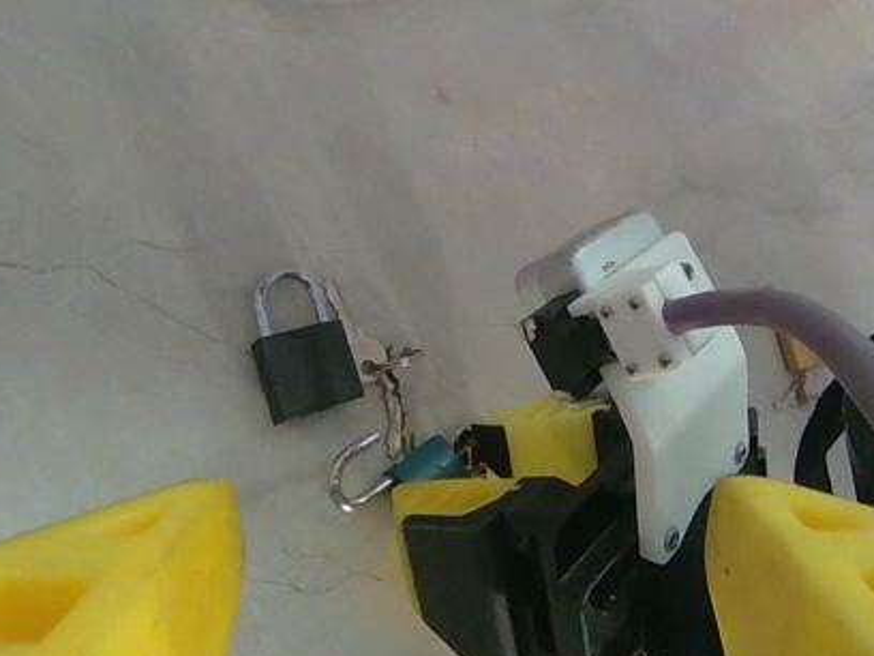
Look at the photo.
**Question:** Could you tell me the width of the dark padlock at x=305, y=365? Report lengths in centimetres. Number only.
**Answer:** 3.2

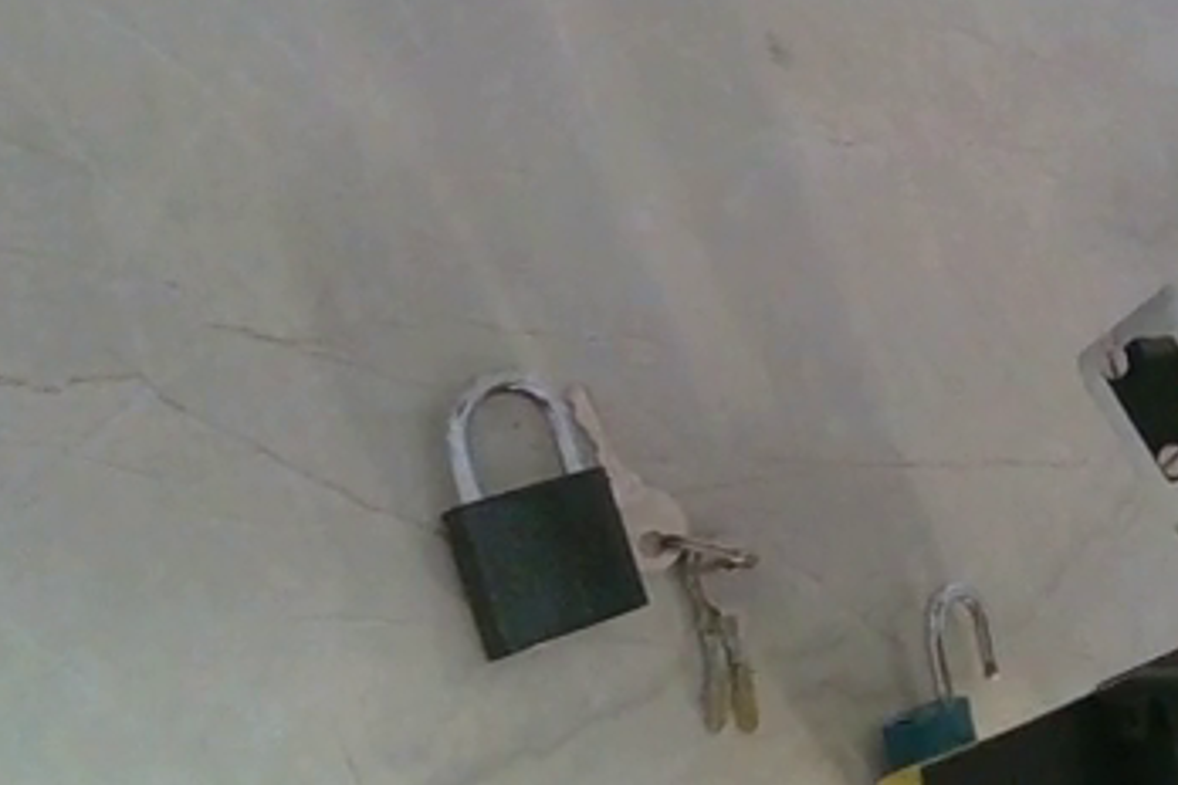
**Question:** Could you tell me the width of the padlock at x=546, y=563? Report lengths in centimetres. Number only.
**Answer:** 3.2

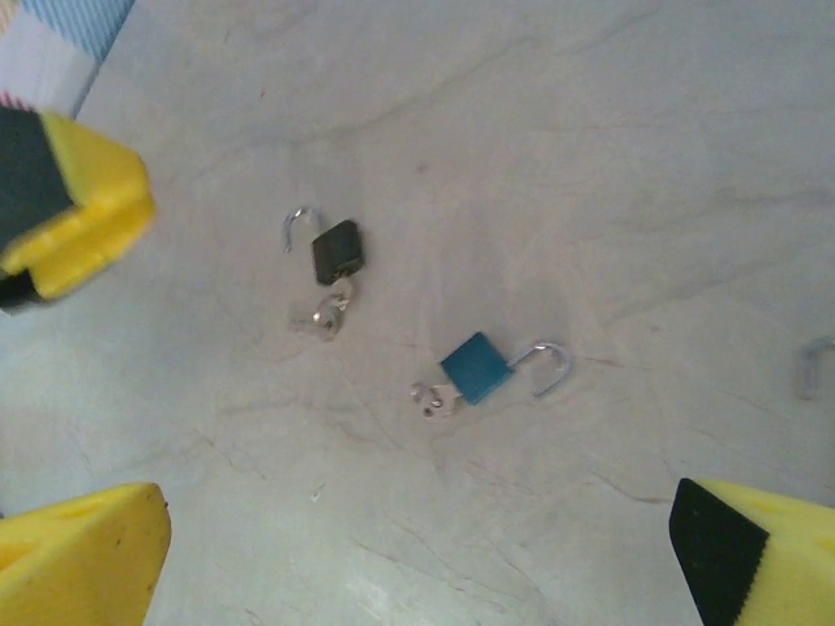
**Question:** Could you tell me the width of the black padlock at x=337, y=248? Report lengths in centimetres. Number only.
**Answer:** 3.1

